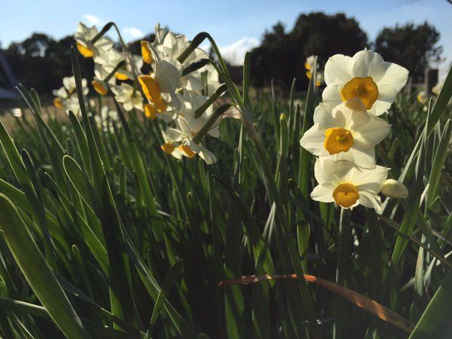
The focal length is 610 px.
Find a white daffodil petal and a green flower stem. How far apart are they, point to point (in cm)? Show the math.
White daffodil petal: pixel (371, 178), depth ~ 25.8 cm
Green flower stem: pixel (211, 122), depth ~ 27.1 cm
Offset in the image plane ~ 7.2 cm
Depth offset = 27.1 - 25.8 = 1.3 cm
Straight-line distance = sqrt(offset in the image plane**2 + depth offset**2) = sqrt(7.2**2 + 1.3**2) = 7.3 cm
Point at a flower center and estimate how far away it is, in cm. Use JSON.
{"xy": [361, 90], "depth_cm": 24.4}
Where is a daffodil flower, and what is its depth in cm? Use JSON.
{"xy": [346, 133], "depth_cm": 24.2}
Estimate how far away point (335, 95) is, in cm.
25.1
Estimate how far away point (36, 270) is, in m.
0.207
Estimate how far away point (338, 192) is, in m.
0.256
